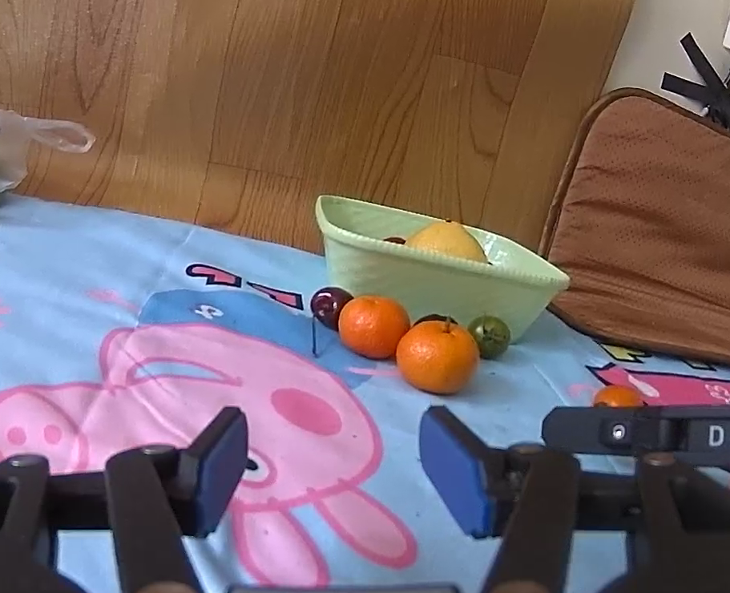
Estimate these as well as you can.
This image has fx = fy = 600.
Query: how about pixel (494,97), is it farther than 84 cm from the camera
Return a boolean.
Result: False
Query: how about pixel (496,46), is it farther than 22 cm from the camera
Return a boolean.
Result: True
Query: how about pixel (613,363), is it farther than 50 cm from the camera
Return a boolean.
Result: False
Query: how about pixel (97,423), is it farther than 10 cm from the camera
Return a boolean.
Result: True
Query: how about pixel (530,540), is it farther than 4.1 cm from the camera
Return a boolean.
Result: True
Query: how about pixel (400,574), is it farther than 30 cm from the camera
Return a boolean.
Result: False
